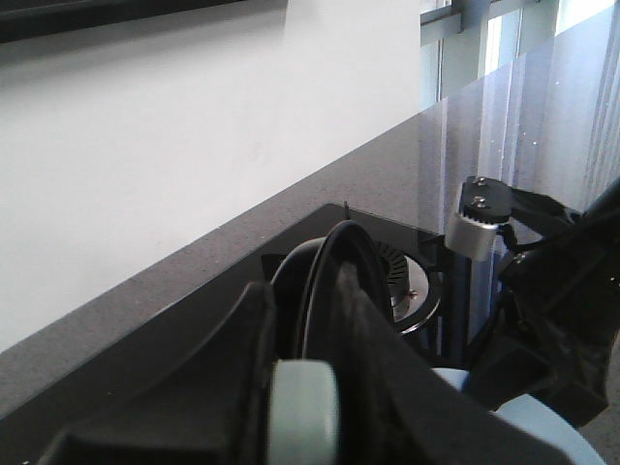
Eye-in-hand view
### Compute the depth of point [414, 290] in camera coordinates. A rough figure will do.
About 53 cm

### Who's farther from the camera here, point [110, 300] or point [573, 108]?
Point [573, 108]

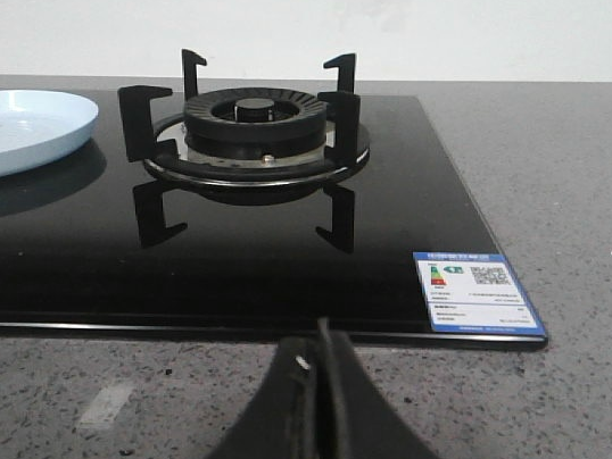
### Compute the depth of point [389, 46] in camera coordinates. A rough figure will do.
About 68 cm

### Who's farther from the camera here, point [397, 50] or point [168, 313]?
Point [397, 50]

